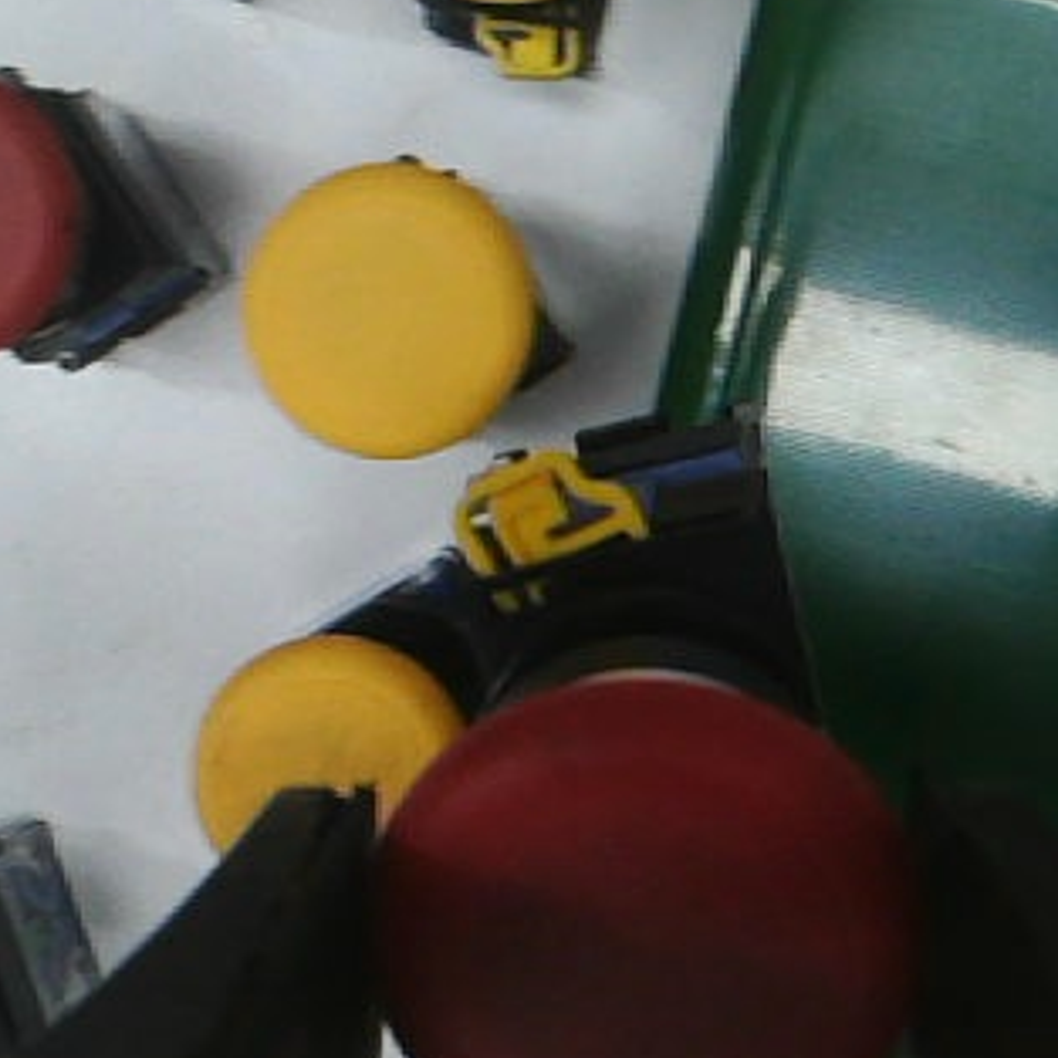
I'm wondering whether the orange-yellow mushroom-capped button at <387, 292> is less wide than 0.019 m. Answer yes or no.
no
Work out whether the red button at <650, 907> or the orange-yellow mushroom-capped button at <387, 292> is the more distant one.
It's the orange-yellow mushroom-capped button.
